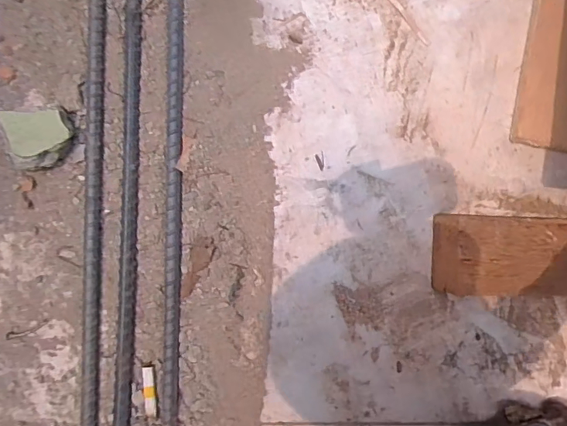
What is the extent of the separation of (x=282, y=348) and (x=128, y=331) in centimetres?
12.5

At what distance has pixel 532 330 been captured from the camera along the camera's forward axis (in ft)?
1.362

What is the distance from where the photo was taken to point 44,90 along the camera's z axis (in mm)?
375

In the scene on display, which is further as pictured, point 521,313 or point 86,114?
point 521,313

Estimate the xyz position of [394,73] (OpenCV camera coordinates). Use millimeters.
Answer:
(97, -121, 403)

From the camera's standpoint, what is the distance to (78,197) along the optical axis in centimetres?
37.9

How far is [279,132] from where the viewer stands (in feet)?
1.298

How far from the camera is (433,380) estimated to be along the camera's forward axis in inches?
16.08

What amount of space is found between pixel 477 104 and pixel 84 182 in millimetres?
339

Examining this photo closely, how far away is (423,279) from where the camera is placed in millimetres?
406

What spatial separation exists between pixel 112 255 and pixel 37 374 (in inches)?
4.36

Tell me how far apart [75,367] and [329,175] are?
0.845 feet

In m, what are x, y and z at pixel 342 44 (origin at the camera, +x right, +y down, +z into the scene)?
(0.051, -0.145, 0.400)

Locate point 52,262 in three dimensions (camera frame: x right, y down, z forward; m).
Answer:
(-0.182, 0.039, 0.381)

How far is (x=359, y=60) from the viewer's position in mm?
401

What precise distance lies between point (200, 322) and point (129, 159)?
0.465 ft

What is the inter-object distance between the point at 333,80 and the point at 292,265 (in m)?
0.161

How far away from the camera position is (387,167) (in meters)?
0.403

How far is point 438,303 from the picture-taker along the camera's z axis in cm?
40.7
